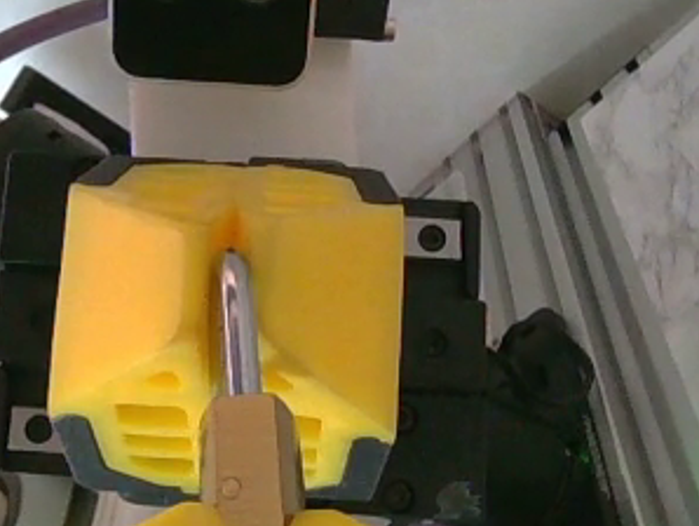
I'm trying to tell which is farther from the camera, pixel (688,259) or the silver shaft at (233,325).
pixel (688,259)
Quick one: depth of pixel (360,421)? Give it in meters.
0.128
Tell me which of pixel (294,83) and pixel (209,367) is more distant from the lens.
pixel (294,83)
